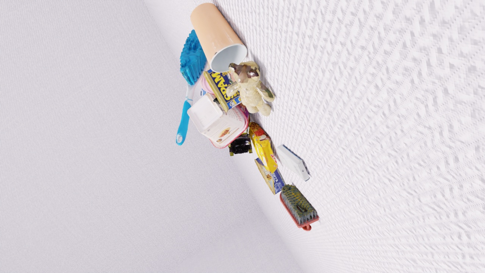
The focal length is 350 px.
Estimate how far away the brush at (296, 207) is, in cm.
97.4
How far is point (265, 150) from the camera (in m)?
0.973
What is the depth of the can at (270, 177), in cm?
114.6
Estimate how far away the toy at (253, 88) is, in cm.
68.8
